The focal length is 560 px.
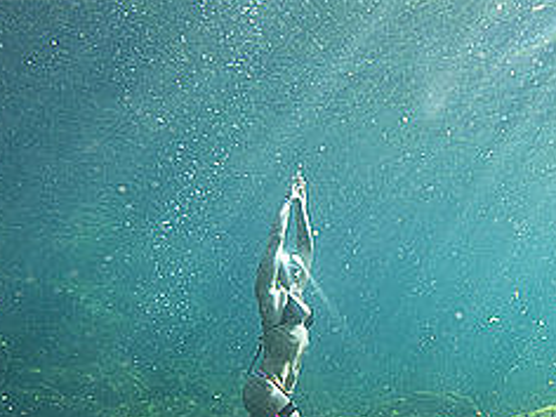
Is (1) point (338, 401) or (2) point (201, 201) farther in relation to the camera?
(2) point (201, 201)

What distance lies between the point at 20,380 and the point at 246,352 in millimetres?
21599

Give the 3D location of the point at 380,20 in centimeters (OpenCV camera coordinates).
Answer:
(364, -611, 1937)

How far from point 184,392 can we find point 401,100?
620 inches

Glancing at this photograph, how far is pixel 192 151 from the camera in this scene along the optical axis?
3591cm

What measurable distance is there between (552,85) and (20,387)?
2347 cm

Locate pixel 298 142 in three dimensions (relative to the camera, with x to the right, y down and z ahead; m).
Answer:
(1.61, -3.58, 33.64)

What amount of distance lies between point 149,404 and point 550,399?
1825cm

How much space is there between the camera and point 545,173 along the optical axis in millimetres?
35089

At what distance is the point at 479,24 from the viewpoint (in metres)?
18.7

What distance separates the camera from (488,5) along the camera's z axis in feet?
57.7

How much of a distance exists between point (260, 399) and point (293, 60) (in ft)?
60.0

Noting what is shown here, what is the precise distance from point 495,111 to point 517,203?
2223 centimetres

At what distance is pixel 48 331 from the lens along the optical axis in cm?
3216

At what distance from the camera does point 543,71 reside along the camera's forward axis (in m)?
21.2

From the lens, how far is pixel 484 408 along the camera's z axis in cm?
2247

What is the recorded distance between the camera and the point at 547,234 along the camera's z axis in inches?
2354

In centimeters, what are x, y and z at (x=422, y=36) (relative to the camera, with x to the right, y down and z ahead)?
(528, -594, 2005)

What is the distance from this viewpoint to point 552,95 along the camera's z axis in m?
23.3
